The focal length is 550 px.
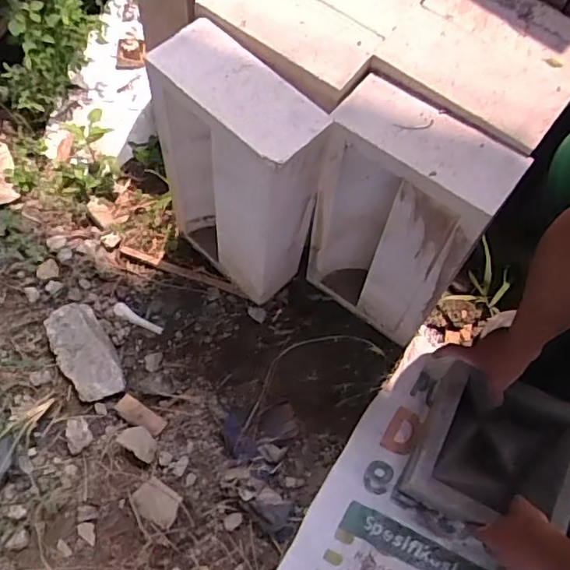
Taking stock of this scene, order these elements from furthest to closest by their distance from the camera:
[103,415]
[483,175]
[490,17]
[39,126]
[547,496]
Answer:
1. [39,126]
2. [103,415]
3. [547,496]
4. [490,17]
5. [483,175]

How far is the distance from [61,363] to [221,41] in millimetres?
533

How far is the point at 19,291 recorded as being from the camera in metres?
0.906

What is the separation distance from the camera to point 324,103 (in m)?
0.600

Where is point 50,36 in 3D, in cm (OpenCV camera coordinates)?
(-39.9, -42.3, 94.0)

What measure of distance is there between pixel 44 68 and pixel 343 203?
584 millimetres

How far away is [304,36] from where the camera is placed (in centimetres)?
61.6

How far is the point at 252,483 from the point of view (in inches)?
31.20

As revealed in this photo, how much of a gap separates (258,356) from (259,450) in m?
0.152

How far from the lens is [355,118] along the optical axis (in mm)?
590

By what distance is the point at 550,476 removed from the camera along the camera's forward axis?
0.774 meters

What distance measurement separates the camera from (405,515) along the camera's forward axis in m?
0.795

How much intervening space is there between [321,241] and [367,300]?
120 mm

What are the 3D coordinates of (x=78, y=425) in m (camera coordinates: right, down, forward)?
(-0.308, 0.209, 0.824)

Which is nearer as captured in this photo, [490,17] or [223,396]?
[490,17]

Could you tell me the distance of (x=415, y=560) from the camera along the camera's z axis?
781 mm

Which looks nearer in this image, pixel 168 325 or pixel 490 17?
pixel 490 17

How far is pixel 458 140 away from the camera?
58.2 cm

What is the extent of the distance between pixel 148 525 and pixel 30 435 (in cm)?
22.0

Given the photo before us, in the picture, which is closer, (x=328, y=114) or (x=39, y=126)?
(x=328, y=114)

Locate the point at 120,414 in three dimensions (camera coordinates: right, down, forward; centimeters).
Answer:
(-25.2, 19.9, 84.7)

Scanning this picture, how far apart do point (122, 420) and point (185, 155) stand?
1.354 feet

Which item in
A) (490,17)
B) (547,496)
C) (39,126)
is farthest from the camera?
(39,126)
